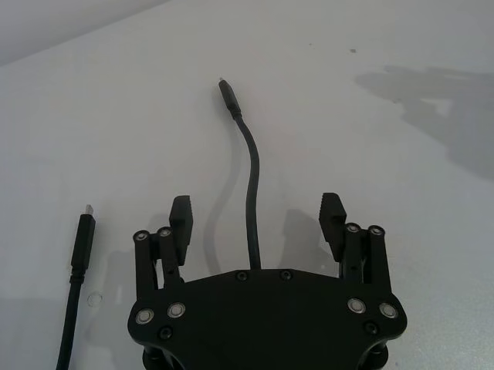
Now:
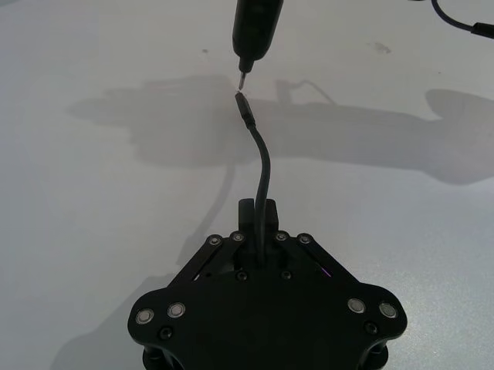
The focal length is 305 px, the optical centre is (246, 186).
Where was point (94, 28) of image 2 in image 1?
[239, 24]
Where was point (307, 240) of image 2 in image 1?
on the gripper
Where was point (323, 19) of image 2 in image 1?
out of view
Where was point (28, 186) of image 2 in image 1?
[168, 170]
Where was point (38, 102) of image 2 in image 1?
[183, 92]
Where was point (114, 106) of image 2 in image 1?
[251, 101]
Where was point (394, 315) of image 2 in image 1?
on the gripper
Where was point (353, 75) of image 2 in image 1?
out of view
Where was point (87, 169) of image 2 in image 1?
[220, 161]
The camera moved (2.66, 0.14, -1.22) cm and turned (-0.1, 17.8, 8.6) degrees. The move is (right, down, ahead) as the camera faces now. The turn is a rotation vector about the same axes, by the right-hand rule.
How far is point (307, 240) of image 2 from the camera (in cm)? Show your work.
Match in image 1: it moves with the camera, so can't triangulate
Estimated depth ≈ 14.8 cm
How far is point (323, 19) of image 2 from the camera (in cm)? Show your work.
Match in image 1: out of view, so can't triangulate
Estimated depth ≈ 35.6 cm
